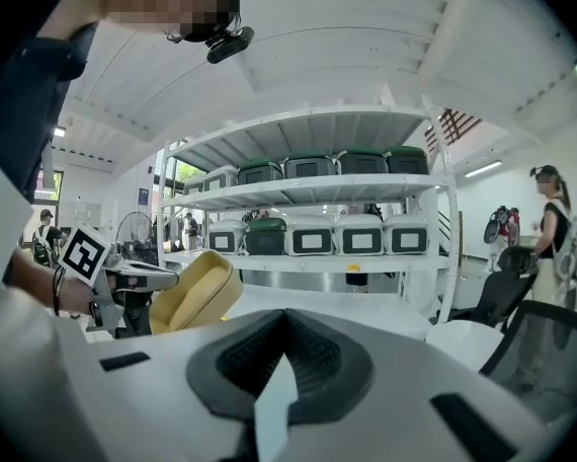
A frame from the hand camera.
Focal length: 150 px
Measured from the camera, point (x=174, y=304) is 225 mm away.
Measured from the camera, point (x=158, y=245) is 980 mm away.
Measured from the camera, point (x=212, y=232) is 1037 mm away.
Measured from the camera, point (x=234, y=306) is 1005 mm away.
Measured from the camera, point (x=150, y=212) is 3346 mm away.
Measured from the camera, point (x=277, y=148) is 1137 mm away.
